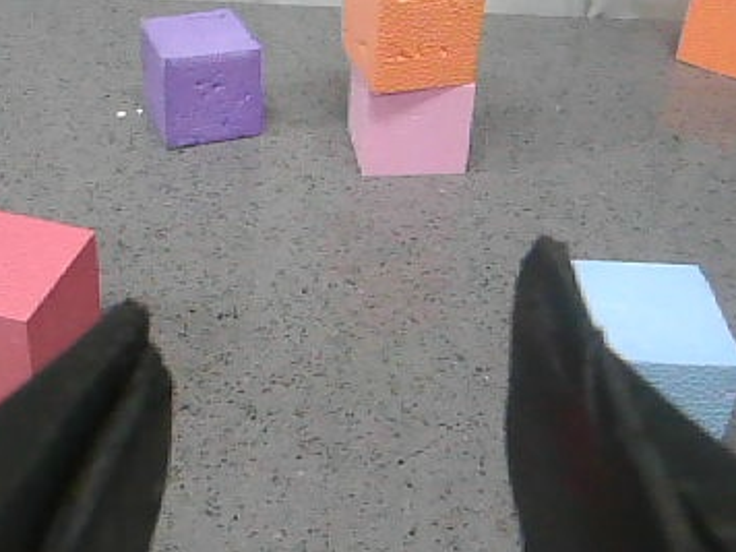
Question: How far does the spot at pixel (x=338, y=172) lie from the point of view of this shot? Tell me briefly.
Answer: About 23.2 inches from the camera.

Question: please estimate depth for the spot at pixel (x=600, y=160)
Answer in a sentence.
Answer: The spot at pixel (x=600, y=160) sits about 24.4 inches away.

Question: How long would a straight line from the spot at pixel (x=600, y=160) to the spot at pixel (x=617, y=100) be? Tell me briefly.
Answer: About 3.3 inches, straight-line.

